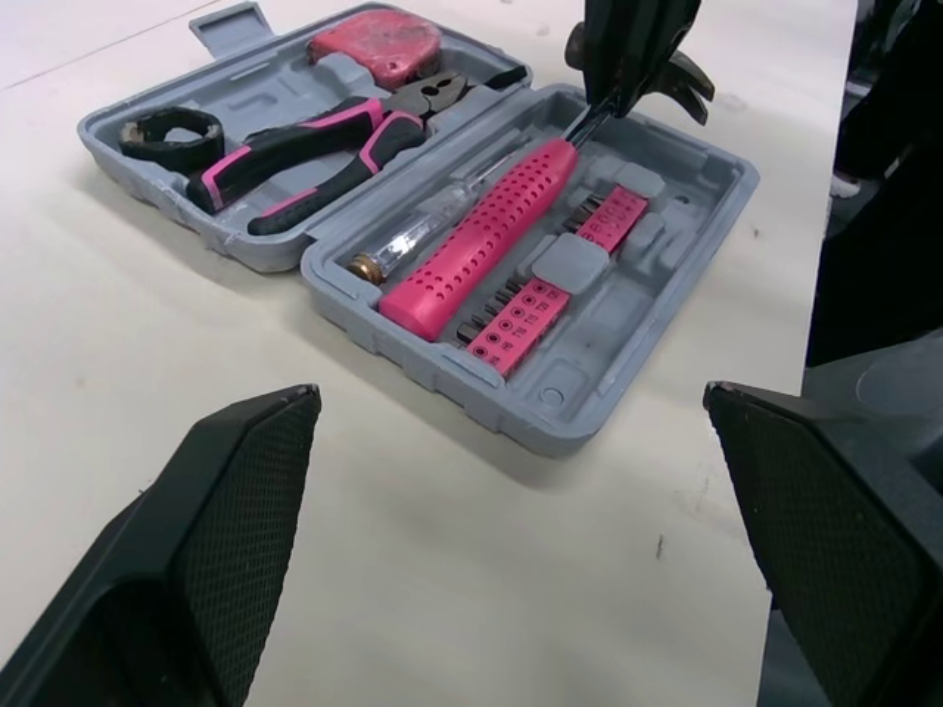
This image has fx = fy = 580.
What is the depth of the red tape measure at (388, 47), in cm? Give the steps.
Real size ≈ 6.2 cm
Edge pixels: (331, 28), (435, 64)
Apparent size = sqrt((435 - 331)^2 + (64 - 28)^2) = 110 px
Distance = focal length * real size / apparent size = 580 * 6.2 / 110 = 32.7 cm
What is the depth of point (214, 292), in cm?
20.8
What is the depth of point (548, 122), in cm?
30.0
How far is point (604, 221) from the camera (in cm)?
24.0
